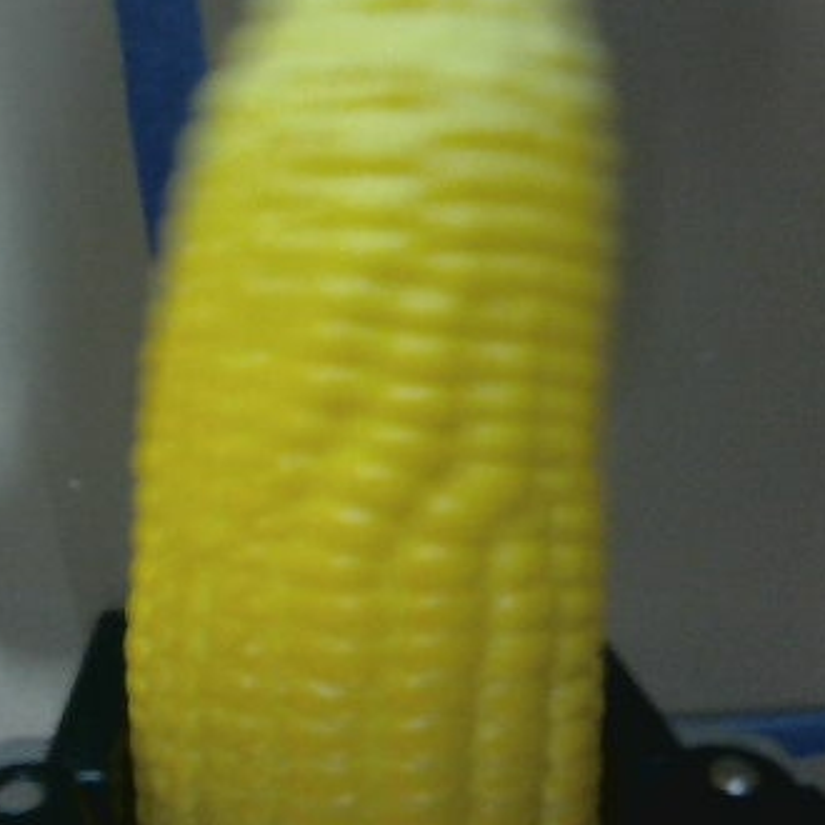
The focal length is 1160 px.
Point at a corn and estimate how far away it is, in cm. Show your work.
Pixel: (366, 596)
Opposite edges: (163, 269), (610, 281)
Span in pixels = √((610 − 163)² + (281 − 269)²) = 447 px
Actual span ≈ 4.7 cm
Distance from the camera = focal length × actual span / span in pixels = 1160 × 4.7 / 447 = 12.2 cm
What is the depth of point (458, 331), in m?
0.11
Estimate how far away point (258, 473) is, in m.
0.12
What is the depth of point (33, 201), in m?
0.14
